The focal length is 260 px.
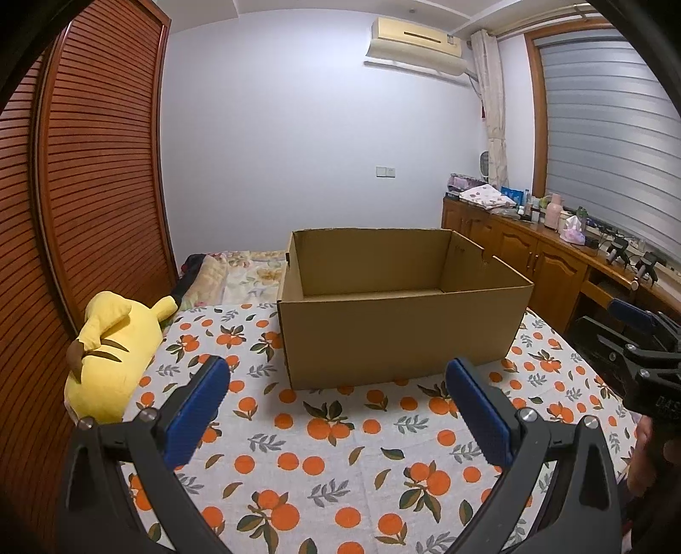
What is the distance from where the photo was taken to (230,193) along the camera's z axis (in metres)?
1.898

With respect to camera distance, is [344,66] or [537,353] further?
[344,66]

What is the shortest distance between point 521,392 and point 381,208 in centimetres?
208.9

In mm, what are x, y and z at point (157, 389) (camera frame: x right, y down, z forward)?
(-233, 138, 258)

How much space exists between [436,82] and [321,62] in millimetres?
1031

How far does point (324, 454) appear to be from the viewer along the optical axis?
0.212 m

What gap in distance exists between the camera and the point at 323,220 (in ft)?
7.069

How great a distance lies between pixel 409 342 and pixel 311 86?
2.111 metres

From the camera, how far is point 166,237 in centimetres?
106.0

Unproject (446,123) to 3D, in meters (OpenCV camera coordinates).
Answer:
(0.980, -1.436, 1.892)

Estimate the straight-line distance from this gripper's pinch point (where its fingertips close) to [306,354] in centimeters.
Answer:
13.9

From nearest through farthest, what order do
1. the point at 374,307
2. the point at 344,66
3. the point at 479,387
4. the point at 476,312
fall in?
the point at 479,387 < the point at 374,307 < the point at 476,312 < the point at 344,66

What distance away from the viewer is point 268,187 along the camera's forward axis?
194.3 cm

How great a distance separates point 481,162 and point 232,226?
2.358 m

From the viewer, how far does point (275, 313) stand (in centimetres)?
43.2

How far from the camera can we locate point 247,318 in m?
0.417

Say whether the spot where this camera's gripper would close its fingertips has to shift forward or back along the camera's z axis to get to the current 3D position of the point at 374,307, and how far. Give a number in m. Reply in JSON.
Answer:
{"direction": "forward", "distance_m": 0.108}

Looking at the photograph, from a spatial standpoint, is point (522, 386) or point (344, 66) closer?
point (522, 386)

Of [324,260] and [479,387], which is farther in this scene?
[324,260]

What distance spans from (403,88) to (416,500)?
245.1cm

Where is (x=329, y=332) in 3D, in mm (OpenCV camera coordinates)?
(-8, 47, 248)

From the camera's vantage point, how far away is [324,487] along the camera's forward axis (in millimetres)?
179

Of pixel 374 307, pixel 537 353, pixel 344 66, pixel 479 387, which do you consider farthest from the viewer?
pixel 344 66

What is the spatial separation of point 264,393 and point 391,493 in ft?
0.591

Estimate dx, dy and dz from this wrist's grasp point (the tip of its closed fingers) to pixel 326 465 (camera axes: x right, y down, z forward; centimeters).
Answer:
(-1.0, 13.5, 6.9)

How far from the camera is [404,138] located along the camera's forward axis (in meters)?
1.925

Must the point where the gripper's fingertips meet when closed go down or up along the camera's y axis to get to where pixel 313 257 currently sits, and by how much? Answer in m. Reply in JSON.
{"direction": "up", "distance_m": 0.079}
